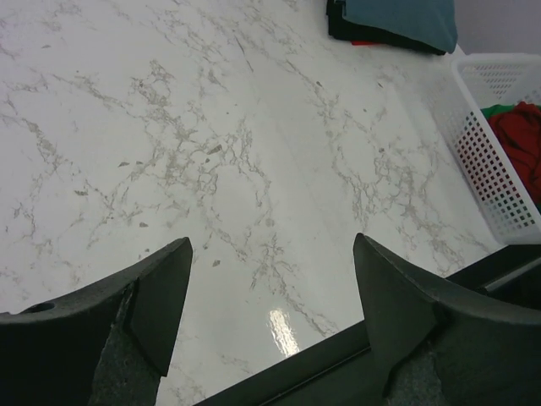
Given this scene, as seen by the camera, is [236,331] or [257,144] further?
[257,144]

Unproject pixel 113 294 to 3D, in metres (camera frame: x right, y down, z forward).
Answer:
(-0.041, 0.023, 0.084)

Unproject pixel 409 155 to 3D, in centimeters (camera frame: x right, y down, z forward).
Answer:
(23.5, -8.6, 57.8)

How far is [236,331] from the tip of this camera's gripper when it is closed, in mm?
286

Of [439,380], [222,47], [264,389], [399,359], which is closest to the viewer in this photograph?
[439,380]

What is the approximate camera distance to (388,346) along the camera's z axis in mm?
107

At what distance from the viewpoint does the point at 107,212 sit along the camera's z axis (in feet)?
1.360

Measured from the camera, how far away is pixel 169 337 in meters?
0.118

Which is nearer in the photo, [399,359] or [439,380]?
[439,380]

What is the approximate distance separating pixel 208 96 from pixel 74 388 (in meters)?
0.504

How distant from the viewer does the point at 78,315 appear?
6.7cm

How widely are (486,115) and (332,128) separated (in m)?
0.327

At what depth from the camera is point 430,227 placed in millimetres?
529

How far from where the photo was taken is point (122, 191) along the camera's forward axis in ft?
1.407

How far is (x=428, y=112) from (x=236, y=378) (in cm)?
56.9

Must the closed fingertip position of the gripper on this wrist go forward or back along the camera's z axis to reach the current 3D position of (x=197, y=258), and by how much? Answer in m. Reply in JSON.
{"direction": "forward", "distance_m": 0.271}

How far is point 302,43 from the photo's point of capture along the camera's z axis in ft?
2.044

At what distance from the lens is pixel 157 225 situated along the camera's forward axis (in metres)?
0.423

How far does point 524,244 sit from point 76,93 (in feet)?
2.368

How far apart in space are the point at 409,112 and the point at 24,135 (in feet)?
2.024

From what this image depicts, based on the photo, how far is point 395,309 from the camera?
100mm

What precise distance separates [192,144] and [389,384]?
1.418ft

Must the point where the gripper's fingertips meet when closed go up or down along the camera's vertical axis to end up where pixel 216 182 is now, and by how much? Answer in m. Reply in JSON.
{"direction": "up", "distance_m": 0.050}

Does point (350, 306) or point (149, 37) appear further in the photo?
point (149, 37)

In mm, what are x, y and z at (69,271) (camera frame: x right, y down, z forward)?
(-237, 77, 378)

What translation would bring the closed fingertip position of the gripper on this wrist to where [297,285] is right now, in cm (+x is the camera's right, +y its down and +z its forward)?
(3.0, 8.9, 28.9)

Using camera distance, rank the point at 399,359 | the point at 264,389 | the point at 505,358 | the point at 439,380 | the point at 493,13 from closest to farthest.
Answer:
the point at 505,358 → the point at 439,380 → the point at 399,359 → the point at 264,389 → the point at 493,13
